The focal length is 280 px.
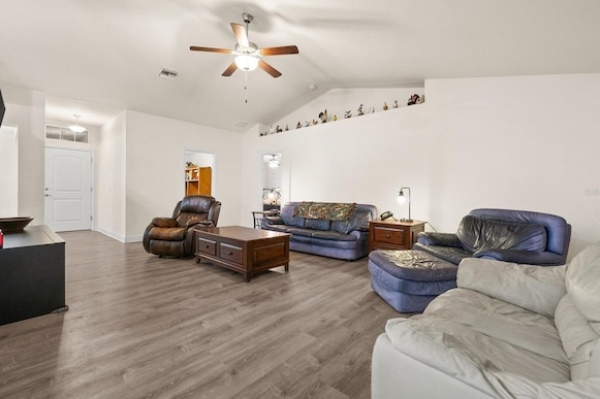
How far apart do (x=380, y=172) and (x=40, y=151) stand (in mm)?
5945

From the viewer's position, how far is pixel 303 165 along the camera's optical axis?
6278 mm

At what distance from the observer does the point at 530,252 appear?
8.97 feet

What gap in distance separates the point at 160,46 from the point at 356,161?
149 inches

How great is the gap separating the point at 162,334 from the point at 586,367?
2333 millimetres

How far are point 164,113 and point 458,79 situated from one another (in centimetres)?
559

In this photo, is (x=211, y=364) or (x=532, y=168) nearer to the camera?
(x=211, y=364)

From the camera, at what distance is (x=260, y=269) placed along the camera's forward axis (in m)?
3.41

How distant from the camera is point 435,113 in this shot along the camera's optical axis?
177 inches

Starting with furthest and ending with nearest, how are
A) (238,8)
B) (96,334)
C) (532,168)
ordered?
(532,168) > (238,8) > (96,334)

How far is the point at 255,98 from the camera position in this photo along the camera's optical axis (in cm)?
591

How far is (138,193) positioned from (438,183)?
18.7 feet

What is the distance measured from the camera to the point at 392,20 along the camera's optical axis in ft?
9.87

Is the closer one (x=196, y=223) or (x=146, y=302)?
(x=146, y=302)

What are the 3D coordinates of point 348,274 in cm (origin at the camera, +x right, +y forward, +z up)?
(63, 366, -97)

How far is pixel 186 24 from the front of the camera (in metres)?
3.52

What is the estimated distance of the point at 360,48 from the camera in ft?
12.6

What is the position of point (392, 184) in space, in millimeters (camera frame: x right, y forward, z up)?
(1655, 5019, 285)

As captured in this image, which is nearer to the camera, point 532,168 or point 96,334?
point 96,334

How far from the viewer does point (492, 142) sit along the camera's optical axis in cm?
404

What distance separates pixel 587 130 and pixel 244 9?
174 inches

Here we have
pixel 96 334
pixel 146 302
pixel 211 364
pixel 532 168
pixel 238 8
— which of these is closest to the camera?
pixel 211 364

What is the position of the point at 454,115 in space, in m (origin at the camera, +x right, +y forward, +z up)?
(2.37, 4.31, 1.29)
